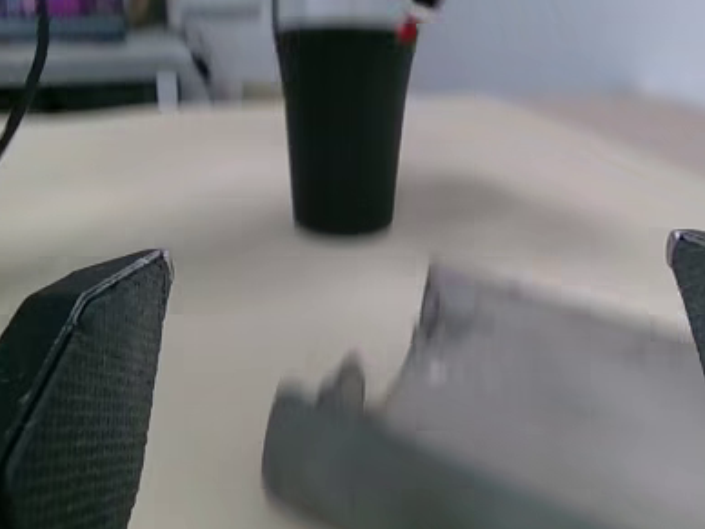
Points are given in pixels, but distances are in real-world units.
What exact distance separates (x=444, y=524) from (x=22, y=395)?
0.481 feet

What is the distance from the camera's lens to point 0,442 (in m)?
0.058

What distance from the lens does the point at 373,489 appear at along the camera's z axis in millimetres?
195

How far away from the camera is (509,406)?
0.261m

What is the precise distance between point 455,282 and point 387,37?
15.1 centimetres

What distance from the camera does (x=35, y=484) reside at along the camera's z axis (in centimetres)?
6.1

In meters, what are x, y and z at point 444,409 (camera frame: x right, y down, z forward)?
(0.033, 0.052, 0.262)

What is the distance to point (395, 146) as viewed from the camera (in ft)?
1.322

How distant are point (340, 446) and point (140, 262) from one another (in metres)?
0.117

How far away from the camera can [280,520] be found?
0.221 metres

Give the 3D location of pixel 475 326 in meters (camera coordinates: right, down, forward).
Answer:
(0.045, 0.023, 0.269)

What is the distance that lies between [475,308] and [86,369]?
0.210 metres

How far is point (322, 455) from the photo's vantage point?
0.639 feet

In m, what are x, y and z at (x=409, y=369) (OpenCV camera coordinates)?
(0.022, 0.040, 0.276)

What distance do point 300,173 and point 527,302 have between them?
0.575 feet

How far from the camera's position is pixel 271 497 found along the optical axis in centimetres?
23.0

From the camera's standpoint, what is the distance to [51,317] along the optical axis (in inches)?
2.79
